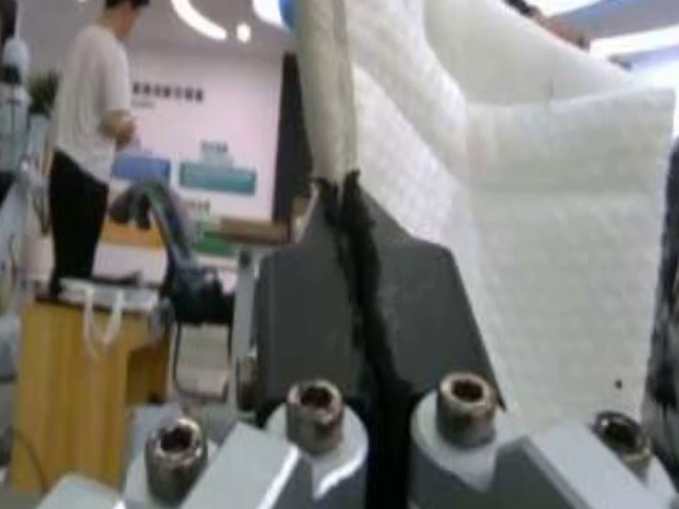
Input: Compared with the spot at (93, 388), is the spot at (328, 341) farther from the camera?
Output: no
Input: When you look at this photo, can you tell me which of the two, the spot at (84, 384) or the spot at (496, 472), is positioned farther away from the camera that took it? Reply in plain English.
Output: The spot at (84, 384) sits farther back.
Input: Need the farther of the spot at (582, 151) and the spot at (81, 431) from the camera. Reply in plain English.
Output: Looks like the spot at (81, 431).
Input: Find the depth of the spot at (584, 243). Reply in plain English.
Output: Roughly 20.5 cm.
